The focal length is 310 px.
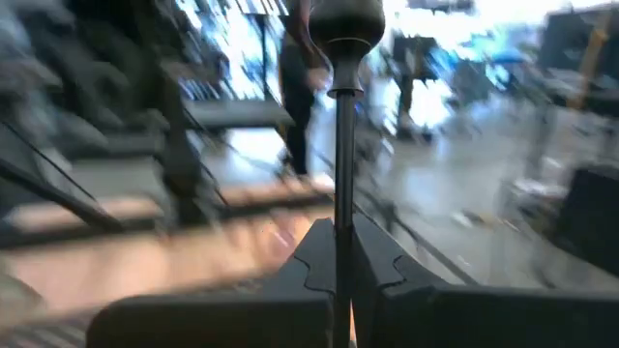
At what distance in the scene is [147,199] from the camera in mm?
788

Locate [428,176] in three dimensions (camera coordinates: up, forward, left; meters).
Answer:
(0.002, 3.452, -1.354)

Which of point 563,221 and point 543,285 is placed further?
point 563,221

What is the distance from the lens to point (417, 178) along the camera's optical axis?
3.394 metres

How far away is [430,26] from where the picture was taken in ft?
13.570

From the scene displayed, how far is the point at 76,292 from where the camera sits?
504 millimetres

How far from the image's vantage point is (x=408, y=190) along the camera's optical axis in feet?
10.183

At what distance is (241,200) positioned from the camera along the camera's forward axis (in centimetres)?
78.8

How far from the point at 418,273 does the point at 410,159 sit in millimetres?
4120

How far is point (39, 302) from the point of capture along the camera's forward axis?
47.0cm

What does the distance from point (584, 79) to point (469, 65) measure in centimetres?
228.3

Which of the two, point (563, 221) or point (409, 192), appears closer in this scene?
point (563, 221)

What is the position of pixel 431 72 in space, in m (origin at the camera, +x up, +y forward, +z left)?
(1.453, 4.331, -1.743)

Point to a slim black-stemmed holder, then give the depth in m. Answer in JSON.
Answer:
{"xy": [342, 126], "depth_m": 0.098}

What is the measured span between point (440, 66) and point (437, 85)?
10.16 inches

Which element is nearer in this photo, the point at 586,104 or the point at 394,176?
the point at 586,104

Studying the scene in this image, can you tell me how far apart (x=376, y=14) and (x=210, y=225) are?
65.5 centimetres

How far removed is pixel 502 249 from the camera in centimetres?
217.6
